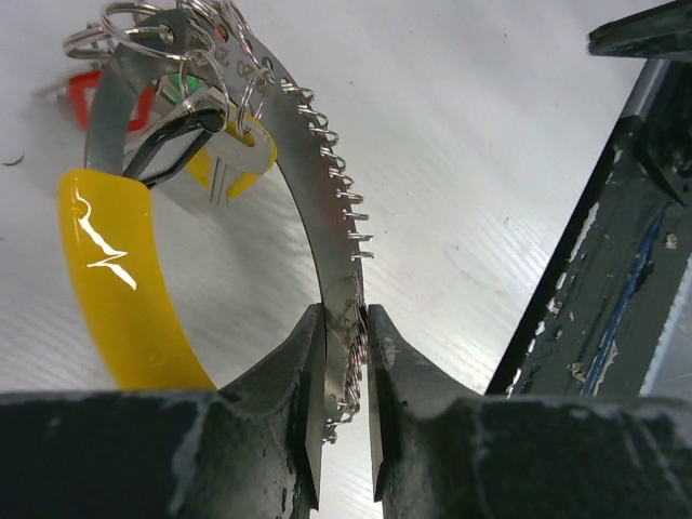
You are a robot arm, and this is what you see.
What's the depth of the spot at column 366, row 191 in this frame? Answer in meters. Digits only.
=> 0.202
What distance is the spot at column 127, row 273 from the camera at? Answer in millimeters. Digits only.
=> 81
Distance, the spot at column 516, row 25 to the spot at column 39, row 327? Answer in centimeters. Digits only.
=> 27.8
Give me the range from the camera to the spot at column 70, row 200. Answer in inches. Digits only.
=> 2.9
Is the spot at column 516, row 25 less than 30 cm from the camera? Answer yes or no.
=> Yes
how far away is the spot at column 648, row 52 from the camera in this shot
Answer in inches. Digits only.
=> 4.2
